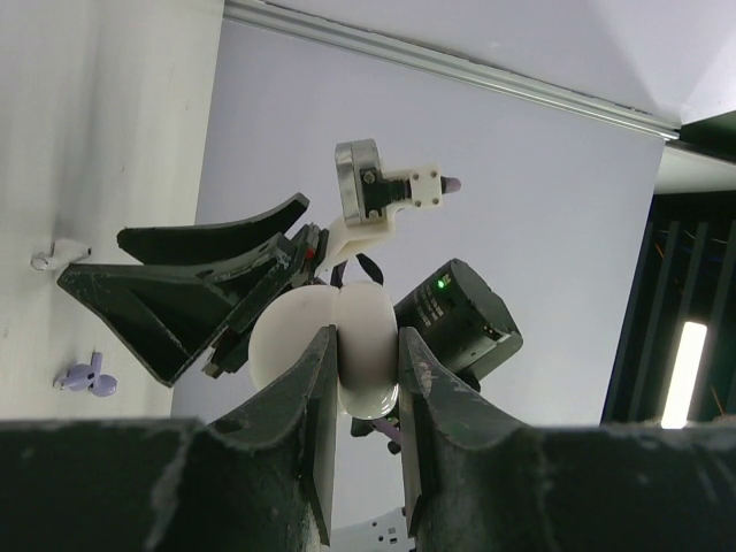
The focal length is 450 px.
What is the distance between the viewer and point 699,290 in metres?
1.971

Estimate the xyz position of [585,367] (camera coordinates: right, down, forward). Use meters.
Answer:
(0.468, 0.205, 0.990)

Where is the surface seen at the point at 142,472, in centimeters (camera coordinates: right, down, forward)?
(-1.7, 1.4, 3.2)

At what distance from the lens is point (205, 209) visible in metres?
0.752

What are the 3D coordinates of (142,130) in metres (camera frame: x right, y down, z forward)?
(-0.182, -0.113, 0.347)

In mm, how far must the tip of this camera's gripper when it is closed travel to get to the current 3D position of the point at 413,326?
112

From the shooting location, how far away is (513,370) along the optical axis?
943 millimetres

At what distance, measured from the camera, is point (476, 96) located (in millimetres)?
847

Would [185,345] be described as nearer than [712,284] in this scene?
Yes

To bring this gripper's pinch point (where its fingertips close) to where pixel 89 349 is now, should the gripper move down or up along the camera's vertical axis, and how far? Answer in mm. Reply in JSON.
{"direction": "down", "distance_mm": 30}

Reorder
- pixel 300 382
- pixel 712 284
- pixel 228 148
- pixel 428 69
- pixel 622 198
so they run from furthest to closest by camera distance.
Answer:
pixel 712 284
pixel 622 198
pixel 428 69
pixel 228 148
pixel 300 382

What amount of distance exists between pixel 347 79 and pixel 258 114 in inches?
6.62

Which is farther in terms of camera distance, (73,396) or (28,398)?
(73,396)

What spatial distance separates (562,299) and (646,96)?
1.394 ft

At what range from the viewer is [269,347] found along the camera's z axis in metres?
0.158

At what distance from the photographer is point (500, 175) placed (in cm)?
88.0

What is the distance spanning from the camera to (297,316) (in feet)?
0.527

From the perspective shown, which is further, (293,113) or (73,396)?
(293,113)

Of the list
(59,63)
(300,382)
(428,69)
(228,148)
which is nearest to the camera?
(300,382)

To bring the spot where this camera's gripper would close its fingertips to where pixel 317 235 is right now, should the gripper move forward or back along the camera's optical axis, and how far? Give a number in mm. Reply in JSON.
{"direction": "forward", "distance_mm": 118}

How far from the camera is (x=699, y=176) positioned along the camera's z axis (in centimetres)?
164.0

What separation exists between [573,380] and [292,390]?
1025mm

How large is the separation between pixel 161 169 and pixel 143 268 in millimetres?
241

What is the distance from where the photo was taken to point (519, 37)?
2.347 feet

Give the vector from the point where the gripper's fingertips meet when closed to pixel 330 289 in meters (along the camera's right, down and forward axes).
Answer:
(-0.014, -0.014, 0.017)

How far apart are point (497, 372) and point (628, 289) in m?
0.359

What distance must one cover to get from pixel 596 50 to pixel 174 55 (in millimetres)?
639
